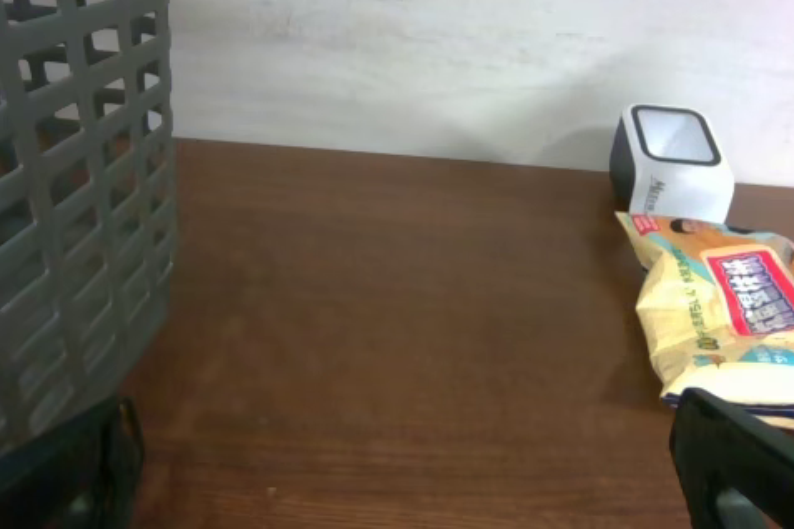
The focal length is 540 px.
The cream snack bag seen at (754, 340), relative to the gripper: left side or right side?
Right.
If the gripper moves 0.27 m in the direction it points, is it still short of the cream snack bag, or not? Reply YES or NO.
NO.
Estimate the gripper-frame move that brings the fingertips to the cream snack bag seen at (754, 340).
0.198 m right, then 0.120 m down, then 0.179 m forward.
